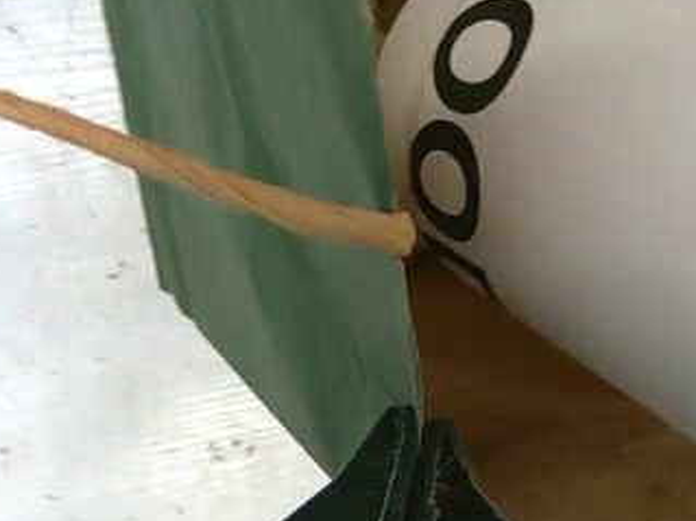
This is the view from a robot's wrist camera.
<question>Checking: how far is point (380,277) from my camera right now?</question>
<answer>about 12.7 centimeters</answer>
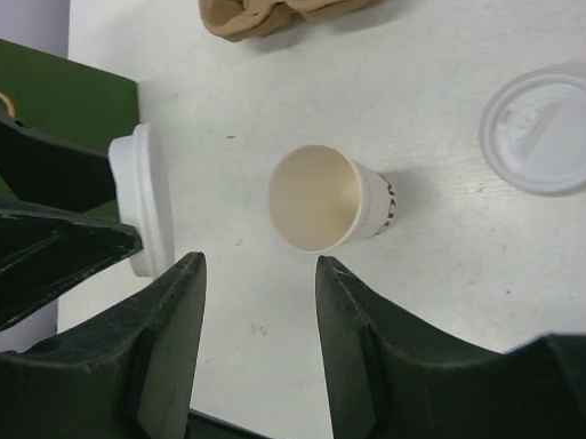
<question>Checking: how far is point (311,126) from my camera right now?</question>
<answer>about 48.7 centimeters</answer>
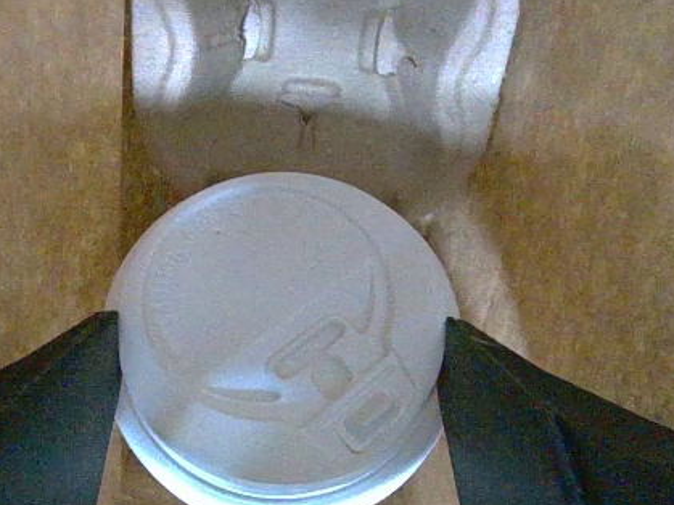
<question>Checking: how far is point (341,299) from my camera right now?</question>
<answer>about 13.7 centimeters</answer>
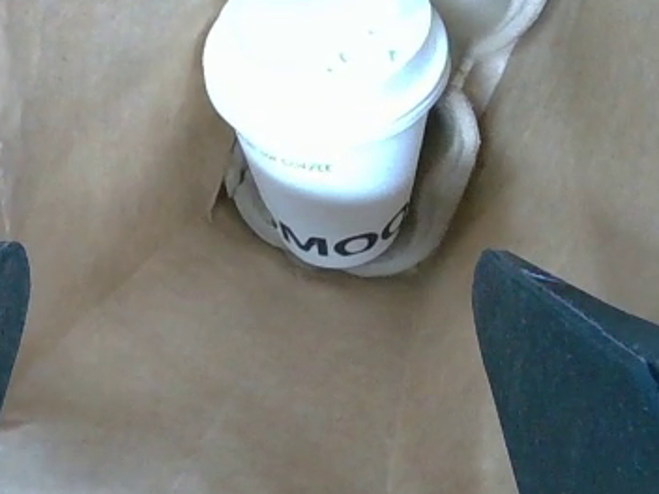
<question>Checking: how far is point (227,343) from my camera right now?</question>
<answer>about 23.9 centimeters</answer>
